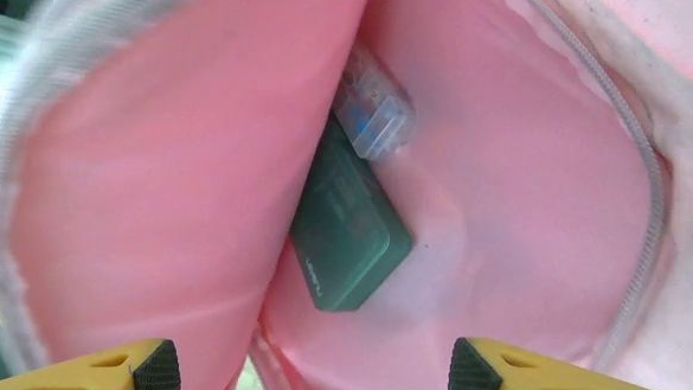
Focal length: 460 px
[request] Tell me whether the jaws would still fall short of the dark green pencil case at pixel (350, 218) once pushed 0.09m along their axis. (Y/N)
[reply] Y.
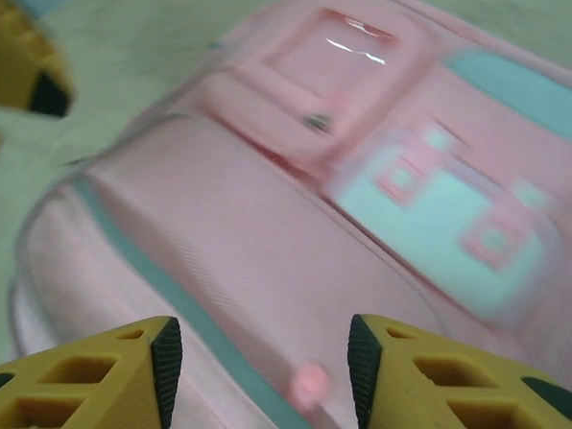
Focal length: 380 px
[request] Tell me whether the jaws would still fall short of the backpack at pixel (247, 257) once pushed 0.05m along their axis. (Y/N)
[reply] Y.
